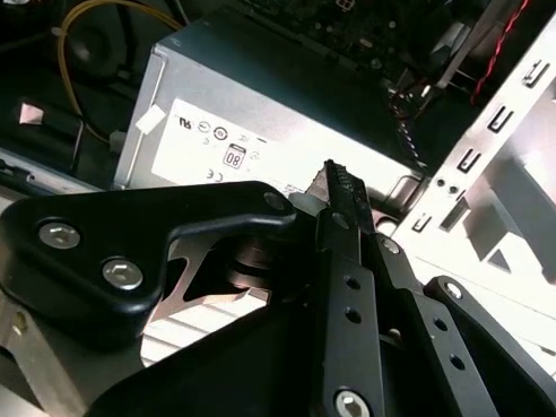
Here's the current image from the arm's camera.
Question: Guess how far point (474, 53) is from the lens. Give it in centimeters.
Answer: 18.9 centimeters.

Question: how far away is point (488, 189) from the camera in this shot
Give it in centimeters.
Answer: 38.2 centimeters.

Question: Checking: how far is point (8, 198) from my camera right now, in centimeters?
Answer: 22.9 centimeters.

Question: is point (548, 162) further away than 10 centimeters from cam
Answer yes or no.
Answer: Yes.

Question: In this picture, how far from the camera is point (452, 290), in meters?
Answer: 0.114 meters.

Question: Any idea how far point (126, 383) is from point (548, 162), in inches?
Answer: 15.5 inches.

